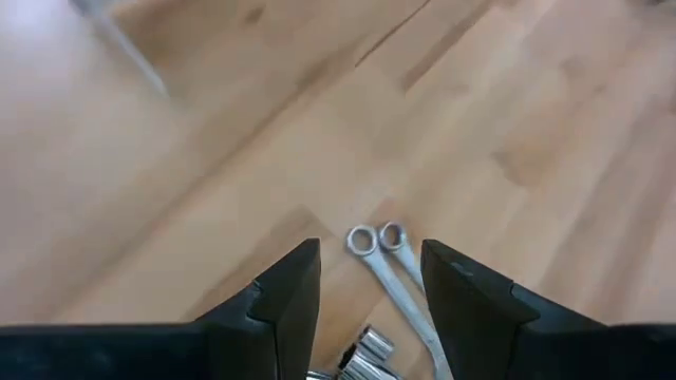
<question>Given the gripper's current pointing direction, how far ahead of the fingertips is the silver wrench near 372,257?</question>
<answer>0.114 metres.</answer>
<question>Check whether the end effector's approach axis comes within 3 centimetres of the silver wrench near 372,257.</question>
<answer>no</answer>
